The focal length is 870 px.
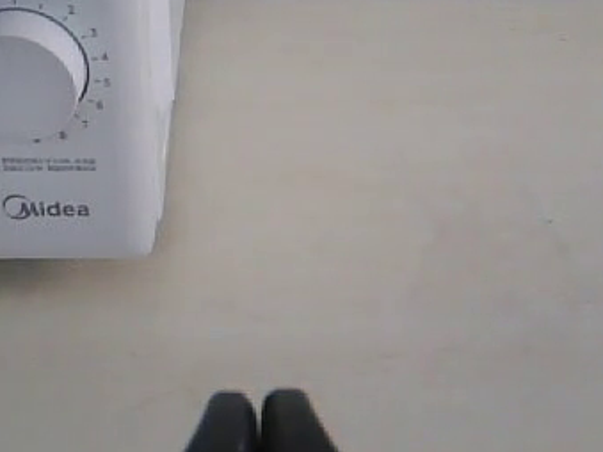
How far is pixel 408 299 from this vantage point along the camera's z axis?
40.0 cm

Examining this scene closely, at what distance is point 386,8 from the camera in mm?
662

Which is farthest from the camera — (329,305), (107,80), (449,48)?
(449,48)

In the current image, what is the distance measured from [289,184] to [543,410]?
18.2 cm

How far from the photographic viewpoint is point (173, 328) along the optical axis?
37.6 centimetres

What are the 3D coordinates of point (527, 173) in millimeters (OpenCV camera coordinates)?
(124, -29, 489)

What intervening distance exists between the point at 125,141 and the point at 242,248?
3.79 inches

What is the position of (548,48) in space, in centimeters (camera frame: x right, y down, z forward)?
(17.2, -12.3, 61.9)

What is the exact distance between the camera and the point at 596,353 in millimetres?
380

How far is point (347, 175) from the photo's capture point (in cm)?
47.8

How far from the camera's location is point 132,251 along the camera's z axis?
15.10 inches

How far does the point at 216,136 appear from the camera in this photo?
1.656 feet

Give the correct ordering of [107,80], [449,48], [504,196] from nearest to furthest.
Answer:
[107,80], [504,196], [449,48]

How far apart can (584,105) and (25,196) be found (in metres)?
0.356

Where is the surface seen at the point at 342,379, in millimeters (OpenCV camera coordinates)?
(17, 63, 358)

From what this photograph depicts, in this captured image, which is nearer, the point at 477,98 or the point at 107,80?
the point at 107,80

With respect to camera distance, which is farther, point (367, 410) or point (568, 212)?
point (568, 212)

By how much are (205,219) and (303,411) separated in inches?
13.29

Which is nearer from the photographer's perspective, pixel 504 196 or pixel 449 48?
pixel 504 196

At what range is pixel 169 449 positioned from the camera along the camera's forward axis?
0.325 metres

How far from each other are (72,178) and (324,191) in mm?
153

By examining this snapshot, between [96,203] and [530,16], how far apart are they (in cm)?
41.7

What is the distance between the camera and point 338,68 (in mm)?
579
